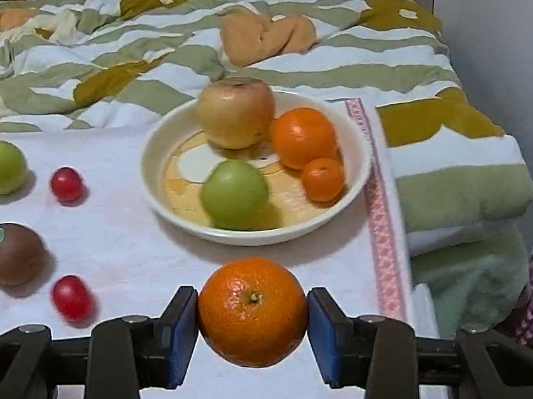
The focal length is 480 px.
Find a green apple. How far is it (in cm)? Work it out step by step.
Location: (234, 192)
Opposite edges: (210, 217), (256, 169)
Size in the image = sqrt((256 - 210)**2 + (217 - 169)**2) = 66 px
Actual size ~ 4.9 cm
Distance from the camera = focal length * actual size / size in the image = 480 * 4.9 / 66 = 35.6 cm
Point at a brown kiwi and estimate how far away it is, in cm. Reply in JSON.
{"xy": [9, 249], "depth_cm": 32.7}
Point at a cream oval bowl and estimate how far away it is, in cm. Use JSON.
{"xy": [177, 127], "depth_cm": 45.4}
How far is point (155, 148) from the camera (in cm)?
42.6
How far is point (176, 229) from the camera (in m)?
0.387
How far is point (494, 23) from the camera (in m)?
0.954
